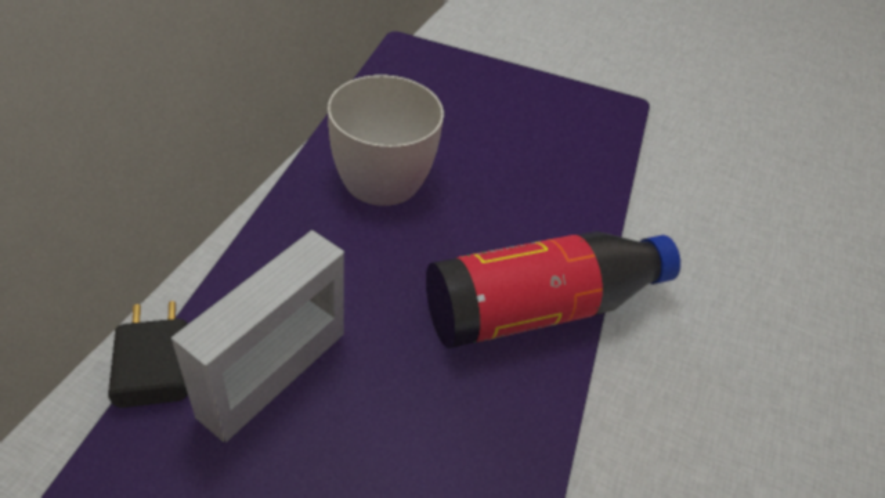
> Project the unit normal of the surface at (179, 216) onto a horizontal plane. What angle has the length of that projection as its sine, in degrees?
90 degrees
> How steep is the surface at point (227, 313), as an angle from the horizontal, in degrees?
0 degrees
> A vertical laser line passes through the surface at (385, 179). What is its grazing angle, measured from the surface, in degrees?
7 degrees
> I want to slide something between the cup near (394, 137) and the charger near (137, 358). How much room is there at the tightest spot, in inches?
5.4in
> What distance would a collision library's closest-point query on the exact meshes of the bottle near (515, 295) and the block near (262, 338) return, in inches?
2.1in
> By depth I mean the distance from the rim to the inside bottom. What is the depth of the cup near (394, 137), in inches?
2.3in
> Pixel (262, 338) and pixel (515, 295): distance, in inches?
5.5in
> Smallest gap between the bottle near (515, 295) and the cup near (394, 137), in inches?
3.0in
